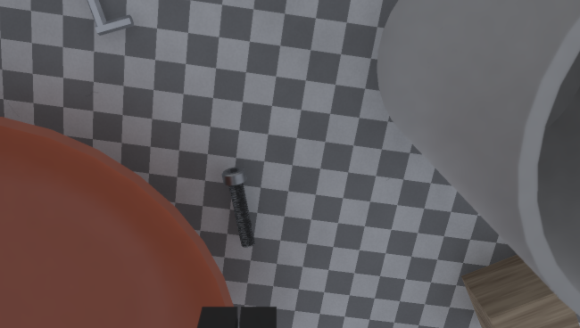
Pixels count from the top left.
Relative to the camera, the surface at [139, 268] is deeper than the hex key at [95, 4] by 0.034 m.
Looking at the cube at [522, 315] and the mug at [495, 99], the camera sits closer to the mug.
The real-world distance between the cube at [522, 315] and the hex key at [95, 4] is approximately 0.193 m.
